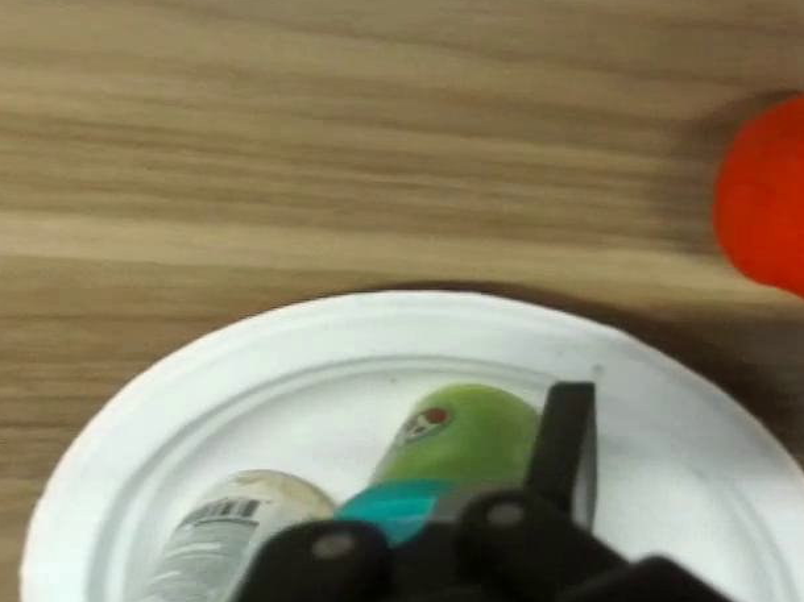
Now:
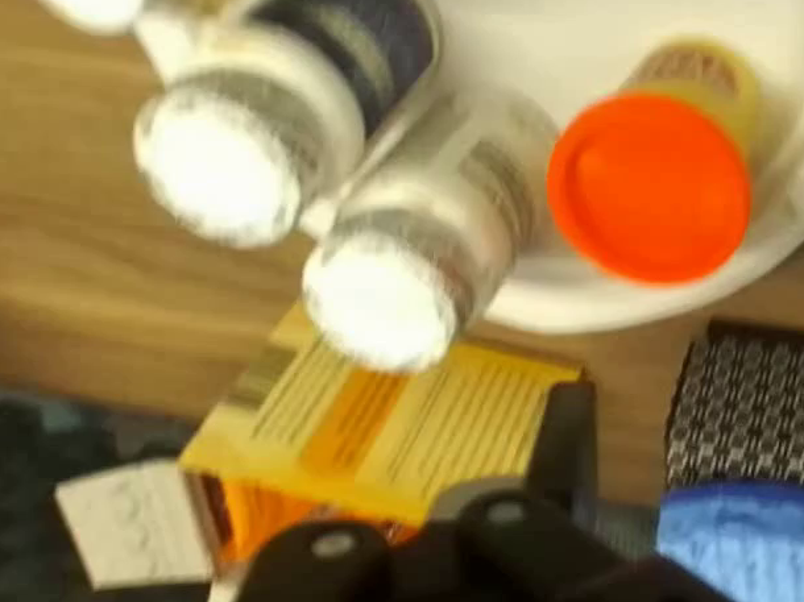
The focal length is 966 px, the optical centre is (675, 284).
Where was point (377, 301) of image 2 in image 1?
out of view
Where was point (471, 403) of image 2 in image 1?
out of view
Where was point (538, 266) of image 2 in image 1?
out of view
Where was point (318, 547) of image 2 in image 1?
on the gripper
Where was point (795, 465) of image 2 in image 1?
out of view
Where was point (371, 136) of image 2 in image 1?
out of view
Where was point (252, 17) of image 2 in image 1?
out of view
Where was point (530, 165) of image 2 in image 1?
out of view
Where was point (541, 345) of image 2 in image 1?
out of view
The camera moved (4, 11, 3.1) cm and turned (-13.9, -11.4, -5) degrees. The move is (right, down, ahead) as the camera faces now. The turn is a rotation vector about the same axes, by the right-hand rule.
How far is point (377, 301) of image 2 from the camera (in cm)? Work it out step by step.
In image 1: out of view, so can't triangulate
Depth by eye ~ 23.4 cm
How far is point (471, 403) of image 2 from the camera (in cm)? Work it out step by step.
In image 1: out of view, so can't triangulate
Depth by eye ~ 33.3 cm
